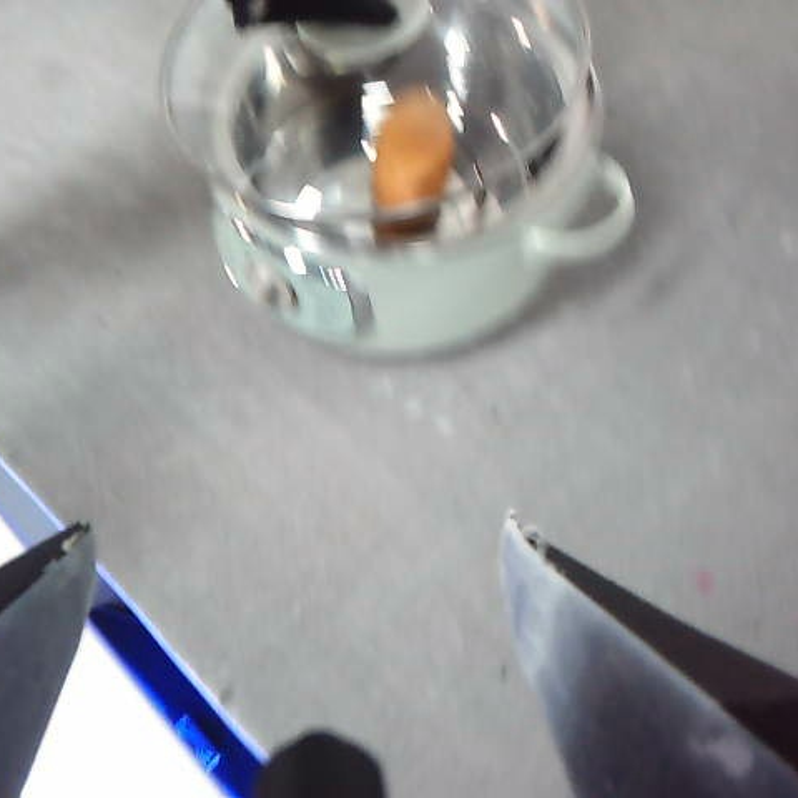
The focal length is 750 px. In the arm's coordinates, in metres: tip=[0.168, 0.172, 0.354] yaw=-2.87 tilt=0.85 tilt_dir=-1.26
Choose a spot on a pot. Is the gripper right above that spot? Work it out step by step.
Pot: pixel (429, 283)
Where the gripper would land: (334, 712)
Error right in the picture ≈ 0.057 m
Error up in the picture ≈ 0.217 m
Picture right, in the arm's axes = (cos(yaw), sin(yaw)) = (cos(-2.87), sin(-2.87)) = (-0.963, -0.268)
Picture up, in the arm's axes = (-sin(yaw), cos(yaw)) = (0.268, -0.963)
Move = error right × picture right + error up × picture up = 0.057 × (-0.963, -0.268) + 0.217 × (0.268, -0.963) = (0.003, -0.224) m
New position = tip + move = (0.168, 0.172) + (0.003, -0.224) = (0.171, -0.052) m
Length of the move = √(0.003² + (-0.224)²) = 0.224 m
Lined up (within 0.02 m)? 0.224 ≥ 0.02, so no
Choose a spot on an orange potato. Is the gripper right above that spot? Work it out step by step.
Orange potato: pixel (413, 152)
Where the gripper would land: (334, 712)
Error right in the picture ≈ 0.054 m
Error up in the picture ≈ 0.317 m
Picture right, in the arm's axes = (cos(yaw), sin(yaw)) = (cos(-2.87), sin(-2.87)) = (-0.963, -0.268)
Picture up, in the arm's axes = (-sin(yaw), cos(yaw)) = (0.268, -0.963)
Move = error right × picture right + error up × picture up = 0.054 × (-0.963, -0.268) + 0.317 × (0.268, -0.963) = (0.033, -0.320) m
New position = tip + move = (0.168, 0.172) + (0.033, -0.320) = (0.201, -0.148) m
Length of the move = √(0.033² + (-0.320)²) = 0.322 m
Lined up (within 0.02 m)? 0.322 ≥ 0.02, so no
